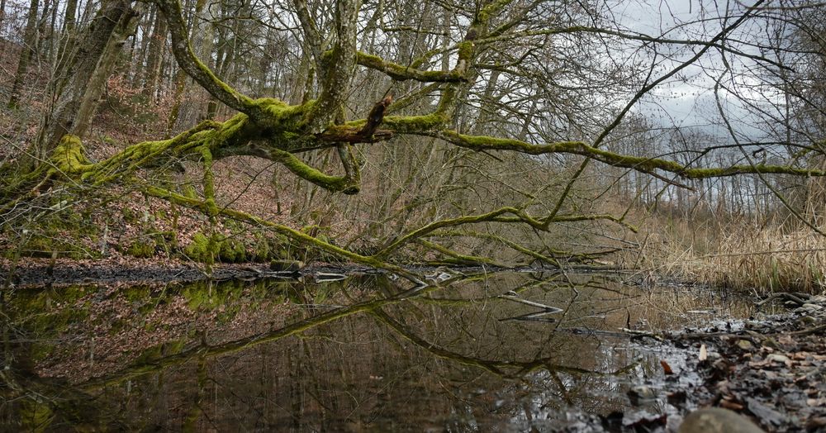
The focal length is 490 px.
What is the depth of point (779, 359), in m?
2.873
